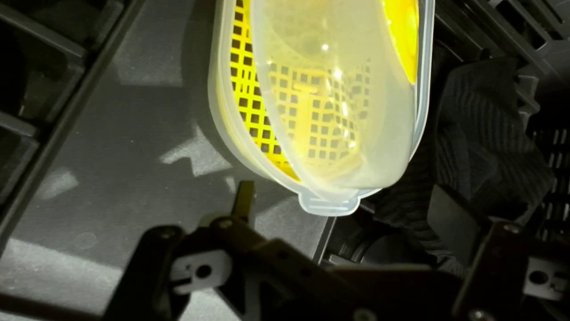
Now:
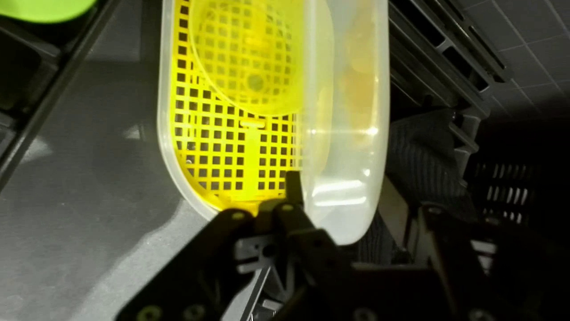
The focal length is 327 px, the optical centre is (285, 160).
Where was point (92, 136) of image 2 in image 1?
[159, 74]
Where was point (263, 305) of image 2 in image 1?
[329, 260]
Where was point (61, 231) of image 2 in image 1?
[131, 168]
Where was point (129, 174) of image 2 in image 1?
[194, 115]
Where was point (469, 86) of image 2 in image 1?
[525, 43]
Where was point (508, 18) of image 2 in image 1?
out of view
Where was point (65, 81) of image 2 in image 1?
[133, 16]
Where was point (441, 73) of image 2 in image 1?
[497, 27]
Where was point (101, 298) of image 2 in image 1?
hidden
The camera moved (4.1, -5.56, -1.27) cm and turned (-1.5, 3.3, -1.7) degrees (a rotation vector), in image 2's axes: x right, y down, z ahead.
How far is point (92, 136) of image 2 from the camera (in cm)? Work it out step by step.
Match in image 1: (159, 74)
Lens distortion: small
Corrected for the turn = (159, 74) rotated by (1.5, -3.3, 1.7) degrees = (139, 58)
Disparity in y = 58 − 136 = -78 px
Pixels from centre = 58 − 160 = -102 px
Depth = (focal length × move down − pixels from centre × move ahead) / disparity = (327 × (-5.56) − (-102) × (-1.27)) / (-78) = (-1818.12 − 129.54) / (-78) = -1947.66 / (-78) = 25.0 cm
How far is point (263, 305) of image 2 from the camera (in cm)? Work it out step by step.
Match in image 1: (329, 260)
Lens distortion: small
Corrected for the turn = (329, 260) rotated by (1.5, -3.3, 1.7) degrees = (307, 251)
Disparity in y = 251 − 305 = -54 px
Pixels from centre = 251 − 160 = 91 px
Depth = (focal length × move down − pixels from centre × move ahead) / disparity = (327 × (-5.56) − 91 × (-1.27)) / (-54) = (-1818.12 − (-115.57)) / (-54) = -1702.55 / (-54) = 31.5 cm
